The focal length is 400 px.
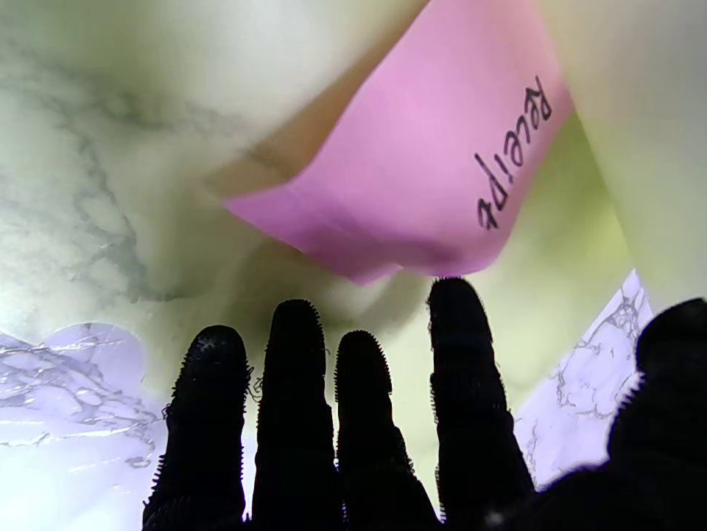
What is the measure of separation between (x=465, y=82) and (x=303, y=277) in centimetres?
9.6

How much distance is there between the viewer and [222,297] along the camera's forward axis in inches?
5.54

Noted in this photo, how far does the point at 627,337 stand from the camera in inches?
11.92

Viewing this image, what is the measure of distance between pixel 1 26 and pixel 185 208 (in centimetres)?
5.6

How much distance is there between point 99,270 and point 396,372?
0.127 metres

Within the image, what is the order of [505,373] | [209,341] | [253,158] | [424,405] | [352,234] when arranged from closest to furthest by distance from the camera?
1. [209,341]
2. [253,158]
3. [352,234]
4. [424,405]
5. [505,373]

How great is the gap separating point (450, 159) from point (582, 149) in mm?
98

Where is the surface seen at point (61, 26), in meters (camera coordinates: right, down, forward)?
(-0.070, -0.057, 0.102)

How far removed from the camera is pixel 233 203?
13.3cm

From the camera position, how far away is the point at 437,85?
148mm

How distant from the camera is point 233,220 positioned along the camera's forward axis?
0.442ft

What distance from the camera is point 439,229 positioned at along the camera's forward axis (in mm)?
164

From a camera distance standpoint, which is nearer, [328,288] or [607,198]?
[328,288]

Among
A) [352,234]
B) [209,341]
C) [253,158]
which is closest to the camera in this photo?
[209,341]

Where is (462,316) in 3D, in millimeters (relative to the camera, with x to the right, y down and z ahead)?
(30, 14, 107)

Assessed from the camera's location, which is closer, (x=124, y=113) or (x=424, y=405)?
(x=124, y=113)

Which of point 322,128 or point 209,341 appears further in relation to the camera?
point 322,128

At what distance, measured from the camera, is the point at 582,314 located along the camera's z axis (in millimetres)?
257

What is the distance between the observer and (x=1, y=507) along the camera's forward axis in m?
0.129

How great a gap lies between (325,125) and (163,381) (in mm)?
102

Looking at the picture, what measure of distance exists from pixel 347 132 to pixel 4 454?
0.475ft

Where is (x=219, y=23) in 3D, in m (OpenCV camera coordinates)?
(-0.037, -0.068, 0.116)

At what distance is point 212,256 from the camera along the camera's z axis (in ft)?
0.444
